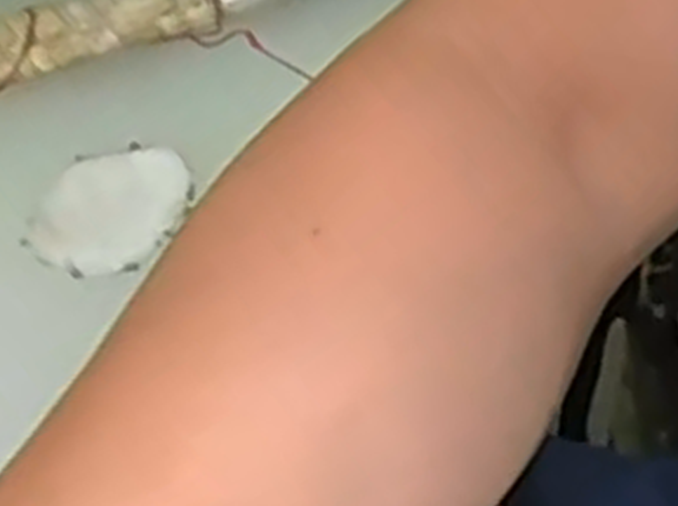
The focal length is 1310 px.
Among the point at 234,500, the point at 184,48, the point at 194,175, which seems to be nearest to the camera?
the point at 234,500

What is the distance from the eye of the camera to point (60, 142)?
40.0 cm

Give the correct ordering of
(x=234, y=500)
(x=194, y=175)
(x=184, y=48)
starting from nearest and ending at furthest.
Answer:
1. (x=234, y=500)
2. (x=194, y=175)
3. (x=184, y=48)

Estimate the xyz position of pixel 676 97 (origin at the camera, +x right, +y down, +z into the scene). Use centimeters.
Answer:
(7.4, -3.4, 28.6)

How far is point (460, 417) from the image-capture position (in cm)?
27.3

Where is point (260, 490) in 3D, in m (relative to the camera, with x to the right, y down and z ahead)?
(-0.015, 0.046, 0.253)

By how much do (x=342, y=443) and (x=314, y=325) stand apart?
0.082 ft

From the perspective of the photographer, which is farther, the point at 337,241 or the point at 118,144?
the point at 118,144

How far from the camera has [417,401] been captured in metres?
0.266

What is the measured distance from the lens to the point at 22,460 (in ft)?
0.887

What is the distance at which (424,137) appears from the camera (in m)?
0.280

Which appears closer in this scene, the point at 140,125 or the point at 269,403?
the point at 269,403

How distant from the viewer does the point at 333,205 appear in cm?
27.7

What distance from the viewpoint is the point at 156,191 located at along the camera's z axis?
1.257ft

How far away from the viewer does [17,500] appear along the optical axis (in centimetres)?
25.2

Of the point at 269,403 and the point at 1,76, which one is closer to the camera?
the point at 269,403

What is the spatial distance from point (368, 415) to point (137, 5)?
212 mm

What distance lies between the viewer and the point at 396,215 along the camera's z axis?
27.5 cm

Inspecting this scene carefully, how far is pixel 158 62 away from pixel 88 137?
4.0 cm

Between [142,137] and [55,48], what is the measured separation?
0.145 ft

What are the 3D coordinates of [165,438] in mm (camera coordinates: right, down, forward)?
(-34, 36, 257)

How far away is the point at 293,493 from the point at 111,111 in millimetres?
193
